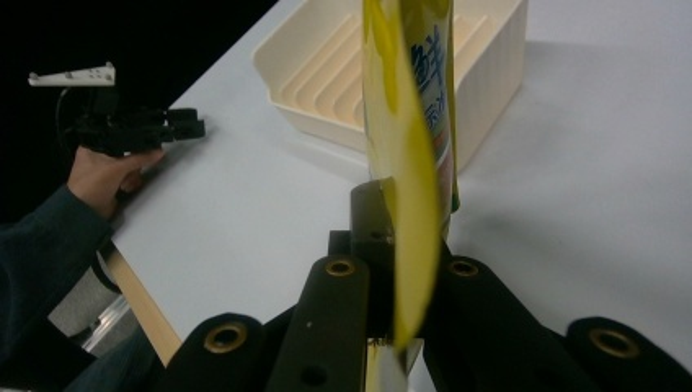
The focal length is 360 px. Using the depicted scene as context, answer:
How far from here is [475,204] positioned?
26.8cm

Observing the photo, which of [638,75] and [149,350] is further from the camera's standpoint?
[149,350]

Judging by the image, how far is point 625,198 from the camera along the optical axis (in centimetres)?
22.7

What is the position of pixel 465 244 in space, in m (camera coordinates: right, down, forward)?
(0.086, 0.035, 0.253)

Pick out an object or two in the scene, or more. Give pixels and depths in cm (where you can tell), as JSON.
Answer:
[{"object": "pouch", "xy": [408, 98]}, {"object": "tray", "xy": [302, 62], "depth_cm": 39.6}]

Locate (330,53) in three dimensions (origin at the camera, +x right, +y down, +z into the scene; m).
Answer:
(-0.016, -0.149, 0.370)

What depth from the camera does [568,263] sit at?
219mm

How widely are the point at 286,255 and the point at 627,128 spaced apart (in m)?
0.28

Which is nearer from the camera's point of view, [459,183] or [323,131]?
[459,183]

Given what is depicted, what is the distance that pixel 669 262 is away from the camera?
19.9 cm

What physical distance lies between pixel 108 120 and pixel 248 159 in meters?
0.17

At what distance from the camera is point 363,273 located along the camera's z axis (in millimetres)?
72

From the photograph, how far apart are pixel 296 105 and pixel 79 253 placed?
0.32 meters

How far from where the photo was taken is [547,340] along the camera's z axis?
5.4 cm

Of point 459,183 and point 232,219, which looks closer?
point 459,183

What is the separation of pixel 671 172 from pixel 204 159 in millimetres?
460

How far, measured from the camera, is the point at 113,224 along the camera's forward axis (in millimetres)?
466

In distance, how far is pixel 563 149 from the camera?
0.866ft
